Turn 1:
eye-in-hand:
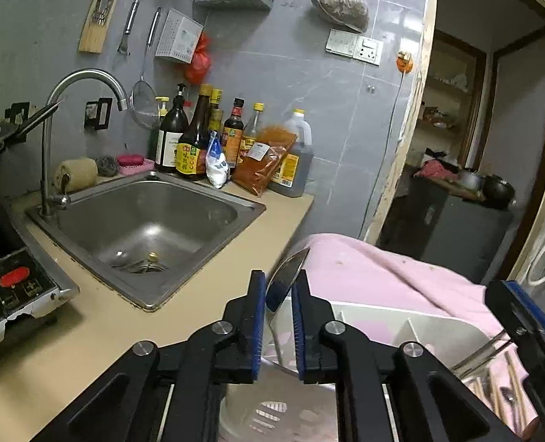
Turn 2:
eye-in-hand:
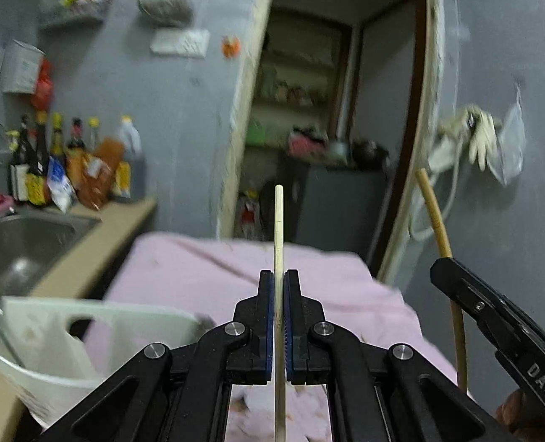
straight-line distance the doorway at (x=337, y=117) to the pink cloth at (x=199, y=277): 190 centimeters
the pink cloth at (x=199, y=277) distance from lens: 41 centimeters
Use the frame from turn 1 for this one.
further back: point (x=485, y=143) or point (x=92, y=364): point (x=485, y=143)
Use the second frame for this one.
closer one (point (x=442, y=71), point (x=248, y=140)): point (x=442, y=71)
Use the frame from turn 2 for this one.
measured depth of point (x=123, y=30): 55 centimeters
